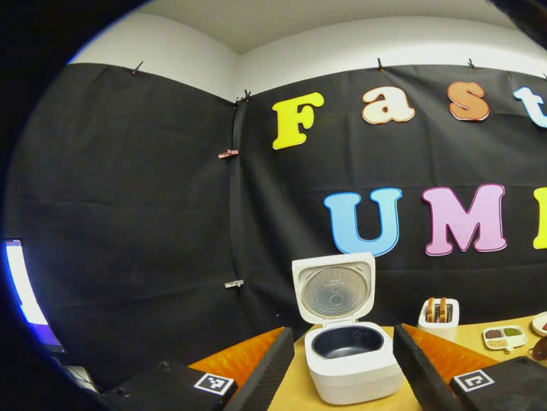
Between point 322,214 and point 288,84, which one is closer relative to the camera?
point 322,214

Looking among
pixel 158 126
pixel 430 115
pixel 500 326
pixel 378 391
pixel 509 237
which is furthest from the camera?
pixel 158 126

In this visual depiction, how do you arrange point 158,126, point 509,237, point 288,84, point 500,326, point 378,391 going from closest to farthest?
point 378,391
point 500,326
point 509,237
point 158,126
point 288,84

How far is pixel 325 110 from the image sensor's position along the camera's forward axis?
3.283 ft

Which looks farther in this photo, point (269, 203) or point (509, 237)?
point (269, 203)

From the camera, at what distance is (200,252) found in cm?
101.6

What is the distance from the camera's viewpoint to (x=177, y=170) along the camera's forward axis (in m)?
0.994

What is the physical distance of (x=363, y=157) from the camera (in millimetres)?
892

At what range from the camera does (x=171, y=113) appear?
969 mm

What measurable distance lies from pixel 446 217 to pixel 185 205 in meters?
1.115

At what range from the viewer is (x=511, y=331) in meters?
0.318

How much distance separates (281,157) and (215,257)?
0.639m

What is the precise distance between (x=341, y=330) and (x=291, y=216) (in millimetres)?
618

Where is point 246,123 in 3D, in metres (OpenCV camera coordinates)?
(-0.179, -0.538, 1.248)

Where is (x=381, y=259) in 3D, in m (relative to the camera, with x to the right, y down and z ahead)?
(0.431, 0.248, 0.817)

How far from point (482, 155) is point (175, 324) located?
1.524 metres

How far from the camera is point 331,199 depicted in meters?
0.952

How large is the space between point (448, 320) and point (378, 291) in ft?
1.233

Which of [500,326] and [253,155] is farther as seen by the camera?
[253,155]

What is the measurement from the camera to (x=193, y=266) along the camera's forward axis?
969 millimetres

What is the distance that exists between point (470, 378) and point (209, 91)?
5.233 feet

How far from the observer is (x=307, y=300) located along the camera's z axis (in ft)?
1.975

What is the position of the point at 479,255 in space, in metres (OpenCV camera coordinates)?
(0.780, 0.209, 0.585)
